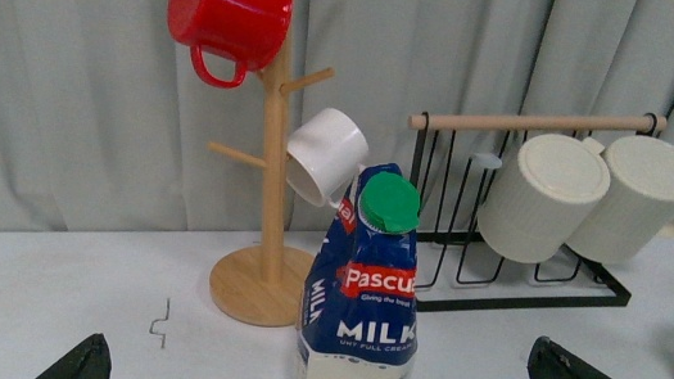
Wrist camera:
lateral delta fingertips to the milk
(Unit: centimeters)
4.2 centimetres right

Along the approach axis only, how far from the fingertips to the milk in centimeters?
14.0 centimetres

